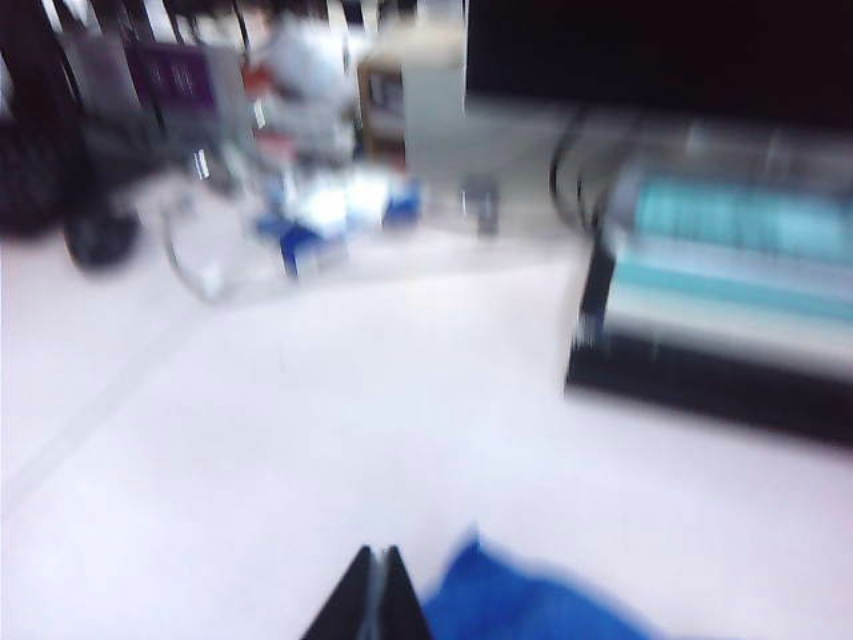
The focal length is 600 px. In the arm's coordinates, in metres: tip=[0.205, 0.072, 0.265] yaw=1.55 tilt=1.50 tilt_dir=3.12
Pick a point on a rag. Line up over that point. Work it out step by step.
Rag: pixel (535, 607)
Going straight down, the gripper lands: below the image
Error right in the image ≈ 0.052 m
Error up in the image ≈ 0.098 m
Image right, in the arm's axes = (cos(yaw), sin(yaw)) = (cos(1.55), sin(1.55)) = (0.021, 1.000)
Image up, in the arm's axes = (-sin(yaw), cos(yaw)) = (-1.000, 0.021)
Move = error right · image right + error up · image up = 0.052 · (0.021, 1.000) + 0.098 · (-1.000, 0.021) = (-0.097, 0.054) m
Target = tip + move = (0.205, 0.072) + (-0.097, 0.054) = (0.108, 0.126) m
Distance to move = √((-0.097)² + 0.054²) = 0.111 m
Lined up to begin with (within 0.02 m)? 0.111 ≥ 0.02, so no
